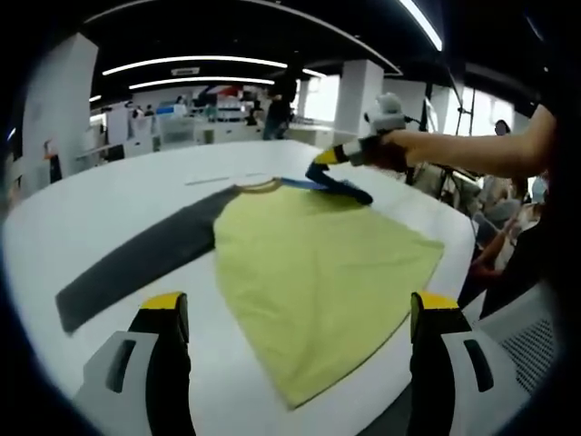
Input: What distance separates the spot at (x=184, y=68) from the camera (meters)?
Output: 3.950 meters
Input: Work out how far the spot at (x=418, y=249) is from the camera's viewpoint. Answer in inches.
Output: 11.7 inches
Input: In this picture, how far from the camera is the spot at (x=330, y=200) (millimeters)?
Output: 432 millimeters
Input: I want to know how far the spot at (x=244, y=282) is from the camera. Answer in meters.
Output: 0.208 meters
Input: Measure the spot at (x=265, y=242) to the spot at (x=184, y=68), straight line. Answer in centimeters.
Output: 688.5 centimeters
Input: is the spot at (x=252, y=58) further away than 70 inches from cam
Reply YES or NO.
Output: YES
